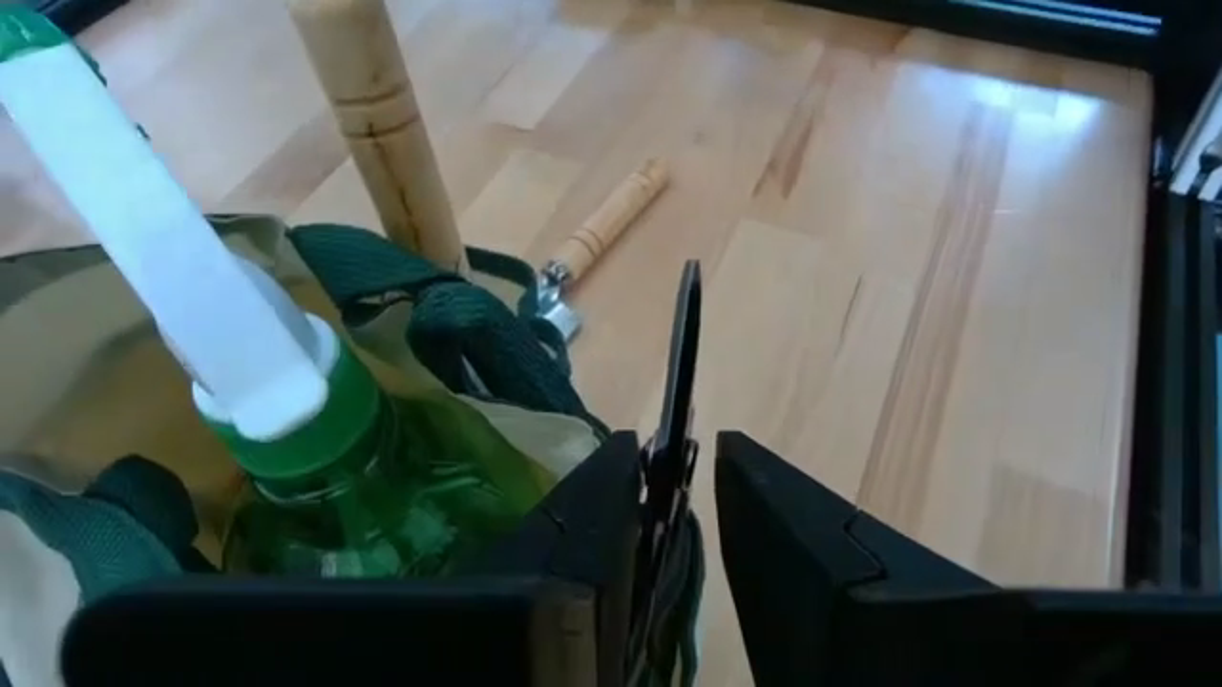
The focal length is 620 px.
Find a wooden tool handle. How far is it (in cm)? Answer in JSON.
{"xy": [346, 29], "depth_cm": 11.5}
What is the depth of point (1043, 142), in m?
0.349
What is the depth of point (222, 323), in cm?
10.0
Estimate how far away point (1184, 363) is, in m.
0.268
